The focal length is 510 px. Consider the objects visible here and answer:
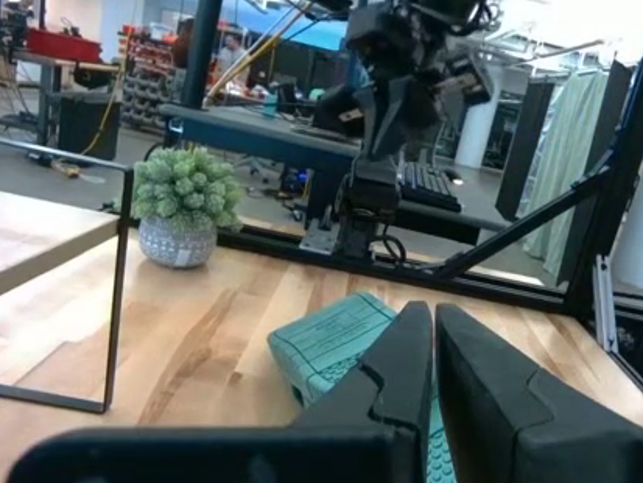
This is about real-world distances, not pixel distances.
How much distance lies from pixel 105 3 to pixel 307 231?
4229 millimetres

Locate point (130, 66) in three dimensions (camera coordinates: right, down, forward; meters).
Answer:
(-1.382, -1.284, 3.869)

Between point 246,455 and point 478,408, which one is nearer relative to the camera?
point 246,455

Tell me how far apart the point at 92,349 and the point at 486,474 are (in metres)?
0.379

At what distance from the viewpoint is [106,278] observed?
0.496 meters

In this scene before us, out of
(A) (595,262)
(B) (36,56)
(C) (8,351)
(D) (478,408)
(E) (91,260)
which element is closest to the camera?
(D) (478,408)

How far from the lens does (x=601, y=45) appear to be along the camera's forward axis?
3765 millimetres

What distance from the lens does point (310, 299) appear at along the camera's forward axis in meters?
0.518

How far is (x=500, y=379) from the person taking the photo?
0.222 ft

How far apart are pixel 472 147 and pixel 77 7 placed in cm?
323.3

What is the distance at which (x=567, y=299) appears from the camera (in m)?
0.622

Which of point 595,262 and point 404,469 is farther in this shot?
point 595,262

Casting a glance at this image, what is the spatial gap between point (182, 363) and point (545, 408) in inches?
14.41

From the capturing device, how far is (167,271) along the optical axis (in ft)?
1.743

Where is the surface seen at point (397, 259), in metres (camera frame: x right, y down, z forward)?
(0.101, 0.023, 0.652)

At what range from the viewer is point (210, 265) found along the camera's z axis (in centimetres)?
56.0

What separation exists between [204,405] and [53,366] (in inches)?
4.27

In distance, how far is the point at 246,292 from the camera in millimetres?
517

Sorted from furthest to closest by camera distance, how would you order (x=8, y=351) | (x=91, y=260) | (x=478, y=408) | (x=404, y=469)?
(x=91, y=260) > (x=8, y=351) > (x=478, y=408) > (x=404, y=469)

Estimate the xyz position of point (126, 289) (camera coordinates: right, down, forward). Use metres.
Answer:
(-0.174, 0.043, 0.483)

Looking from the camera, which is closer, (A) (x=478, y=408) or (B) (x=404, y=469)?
(B) (x=404, y=469)

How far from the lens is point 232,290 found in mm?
516

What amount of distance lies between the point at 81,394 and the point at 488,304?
44.1 cm
